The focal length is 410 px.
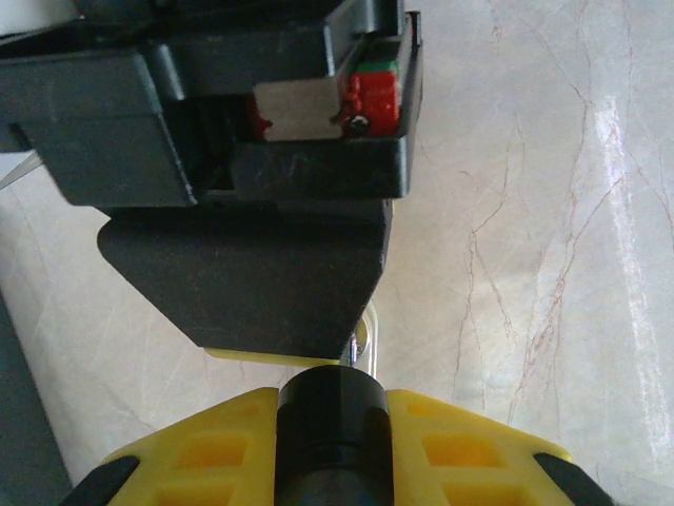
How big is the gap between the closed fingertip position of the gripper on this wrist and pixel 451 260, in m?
0.092

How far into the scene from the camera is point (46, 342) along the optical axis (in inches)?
7.83

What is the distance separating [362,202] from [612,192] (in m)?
0.130

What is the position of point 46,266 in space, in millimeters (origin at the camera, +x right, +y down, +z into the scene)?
(-137, 6, 198)

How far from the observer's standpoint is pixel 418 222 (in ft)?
0.546

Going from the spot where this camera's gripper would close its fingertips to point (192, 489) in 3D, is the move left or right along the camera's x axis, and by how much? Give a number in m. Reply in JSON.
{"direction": "left", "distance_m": 0.020}

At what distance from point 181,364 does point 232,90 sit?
0.547 ft

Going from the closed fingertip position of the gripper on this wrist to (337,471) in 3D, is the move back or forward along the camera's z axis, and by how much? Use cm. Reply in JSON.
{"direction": "back", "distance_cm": 2.2}

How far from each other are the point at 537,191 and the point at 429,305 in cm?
6.1

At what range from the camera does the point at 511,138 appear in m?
0.159

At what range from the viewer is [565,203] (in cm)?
15.7

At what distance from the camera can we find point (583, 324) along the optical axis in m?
0.157

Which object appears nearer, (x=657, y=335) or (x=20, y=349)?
(x=657, y=335)

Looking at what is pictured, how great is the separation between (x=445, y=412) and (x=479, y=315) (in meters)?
0.095

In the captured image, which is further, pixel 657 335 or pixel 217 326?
pixel 657 335

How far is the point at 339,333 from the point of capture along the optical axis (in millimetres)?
87

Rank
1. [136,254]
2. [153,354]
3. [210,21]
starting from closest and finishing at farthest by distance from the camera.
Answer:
[210,21], [136,254], [153,354]

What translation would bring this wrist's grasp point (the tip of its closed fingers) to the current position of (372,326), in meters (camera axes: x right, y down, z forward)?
(0.016, -0.006, 0.077)

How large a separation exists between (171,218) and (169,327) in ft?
0.390

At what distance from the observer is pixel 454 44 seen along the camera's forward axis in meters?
0.162

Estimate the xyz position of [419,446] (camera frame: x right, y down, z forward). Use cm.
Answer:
(1.5, 3.2, 6.8)

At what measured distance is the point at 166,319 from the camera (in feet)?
0.614

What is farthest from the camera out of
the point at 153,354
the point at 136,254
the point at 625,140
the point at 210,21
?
the point at 153,354

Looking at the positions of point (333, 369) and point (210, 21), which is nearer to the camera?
point (210, 21)

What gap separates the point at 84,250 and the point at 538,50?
8.39 inches

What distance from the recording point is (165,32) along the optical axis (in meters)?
0.049

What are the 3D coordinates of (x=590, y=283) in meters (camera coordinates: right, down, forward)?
(0.099, 0.011, 0.156)
